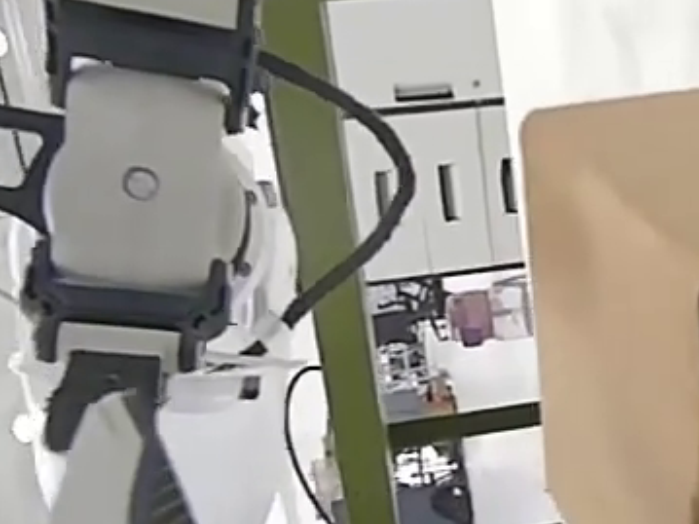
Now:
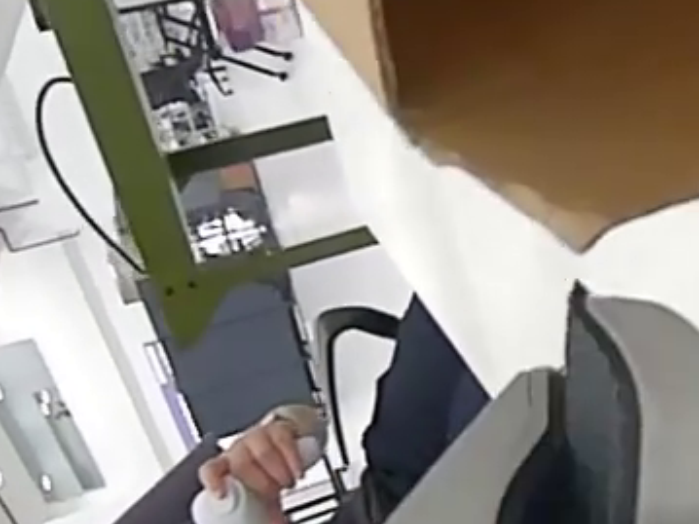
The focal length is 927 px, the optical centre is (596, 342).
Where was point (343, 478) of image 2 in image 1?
out of view
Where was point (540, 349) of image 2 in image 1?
out of view
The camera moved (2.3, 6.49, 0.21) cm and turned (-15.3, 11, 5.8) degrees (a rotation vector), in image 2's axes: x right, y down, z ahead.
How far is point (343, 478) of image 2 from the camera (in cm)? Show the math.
Same point in image 1: out of view, so can't triangulate
Estimated depth ~ 97.7 cm
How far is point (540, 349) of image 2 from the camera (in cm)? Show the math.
Same point in image 1: out of view, so can't triangulate
Estimated depth ~ 40.7 cm
